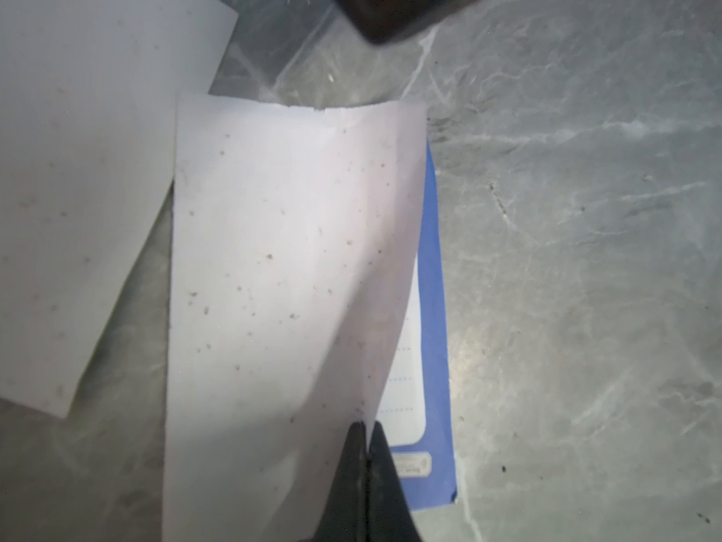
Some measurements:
Query: I need the actual distance from point (x=128, y=390) to point (x=692, y=364), not the on-screen one. Roughly is fine.
Result: 21 cm
Query: Based on this photo, what's the distance between point (x=75, y=432) and point (x=335, y=78)? Roughly is fine.
Result: 13 cm
Query: Find the depth of point (x=75, y=432). Roughly is fine.
Result: 8 cm
Query: What depth does the camera see point (x=147, y=182) at? Roughly is fine.
Result: 9 cm
Query: Where along the depth axis is point (x=128, y=390), counting from the camera? Roughly is fine.
Result: 9 cm
